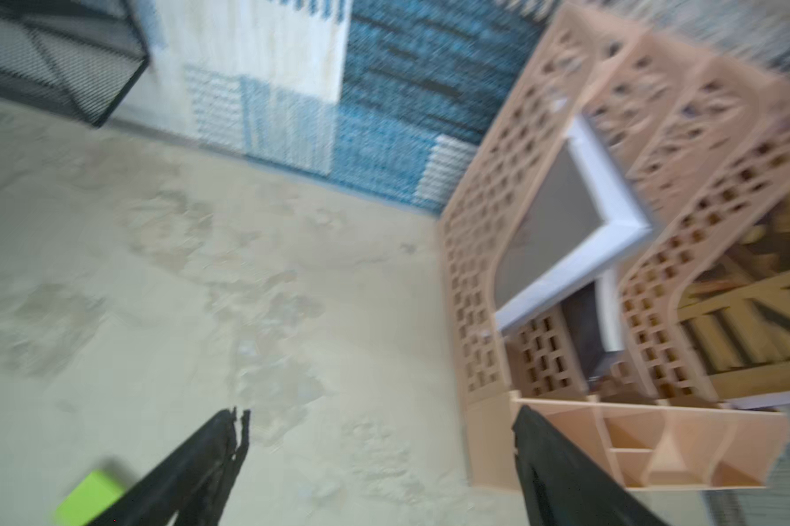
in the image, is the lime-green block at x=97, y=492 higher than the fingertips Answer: no
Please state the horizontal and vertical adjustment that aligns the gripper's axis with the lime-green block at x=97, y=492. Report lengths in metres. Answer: 0.216 metres left, 0.160 metres down
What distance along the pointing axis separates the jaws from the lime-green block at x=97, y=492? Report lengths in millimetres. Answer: 67 millimetres
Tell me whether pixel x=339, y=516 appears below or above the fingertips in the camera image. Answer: below
